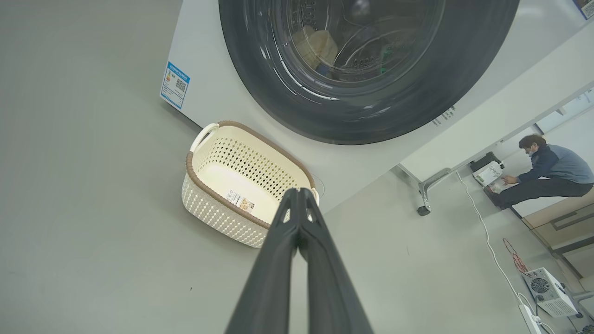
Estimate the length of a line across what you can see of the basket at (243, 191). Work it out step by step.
Physical span: about 23.9 cm
Edges: (219, 231), (274, 143)
Span in the image = sqrt((274 - 219)^2 + (231 - 143)^2) = 104 px
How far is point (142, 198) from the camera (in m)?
0.442
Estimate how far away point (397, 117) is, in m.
0.416
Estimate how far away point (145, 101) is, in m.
0.590
